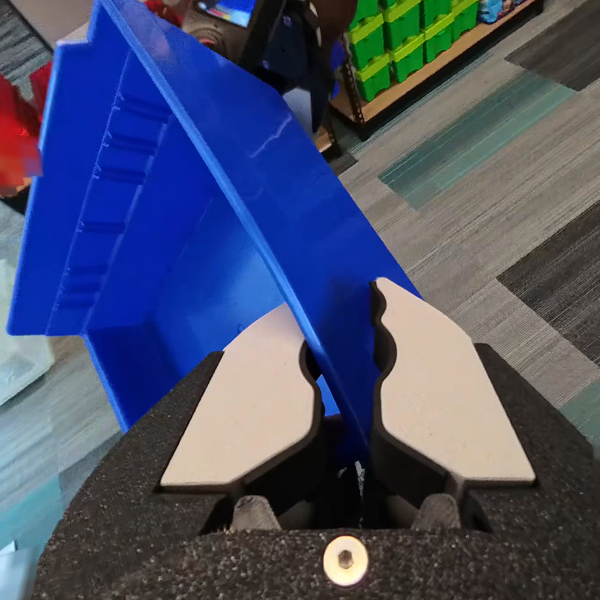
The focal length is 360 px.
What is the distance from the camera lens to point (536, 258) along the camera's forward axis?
4.036ft

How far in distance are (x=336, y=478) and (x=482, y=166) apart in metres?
1.742

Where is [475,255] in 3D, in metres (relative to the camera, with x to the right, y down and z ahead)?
(0.697, -0.169, 1.330)

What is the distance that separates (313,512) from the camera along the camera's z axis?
0.103 meters

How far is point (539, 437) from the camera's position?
0.208 ft

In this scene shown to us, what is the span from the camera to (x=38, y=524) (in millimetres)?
1541

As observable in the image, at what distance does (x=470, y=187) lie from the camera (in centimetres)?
148.3

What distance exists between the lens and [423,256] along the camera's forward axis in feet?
4.645

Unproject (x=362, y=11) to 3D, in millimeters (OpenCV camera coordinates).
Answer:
(285, -1212, 1546)

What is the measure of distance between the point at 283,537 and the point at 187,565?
0.043 feet

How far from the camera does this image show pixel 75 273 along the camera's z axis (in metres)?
0.311

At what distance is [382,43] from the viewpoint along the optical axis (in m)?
1.679

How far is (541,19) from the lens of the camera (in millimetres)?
1799

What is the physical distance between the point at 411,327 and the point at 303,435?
0.044 m

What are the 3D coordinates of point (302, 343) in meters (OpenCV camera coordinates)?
(0.002, 0.012, 0.097)

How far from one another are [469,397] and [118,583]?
0.067 m
